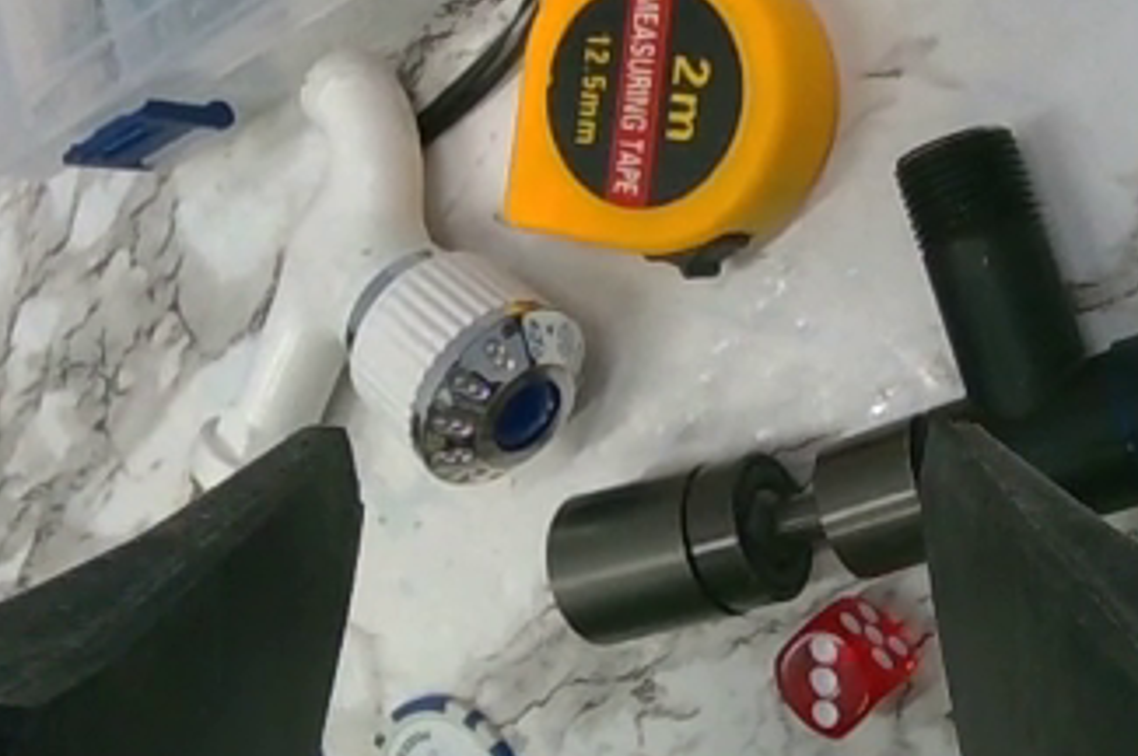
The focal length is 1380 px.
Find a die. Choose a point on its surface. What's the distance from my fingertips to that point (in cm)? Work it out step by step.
Where the fingertips would meet: pixel (639, 458), depth ≈ 14.9 cm
Die: pixel (852, 652), depth ≈ 22.9 cm
Forward = object depth - fingertip depth = 22.9 - 14.9 = 8.0 cm
Right of the fingertips ≈ 3.2 cm
Down from the fingertips ≈ 4.3 cm
Distance = √(forward² + right² + down²) = √(8.0² + 3.2² + 4.3²) = 9.6 cm
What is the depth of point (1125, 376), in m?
0.20
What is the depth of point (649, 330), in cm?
26.4
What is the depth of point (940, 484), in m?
0.14
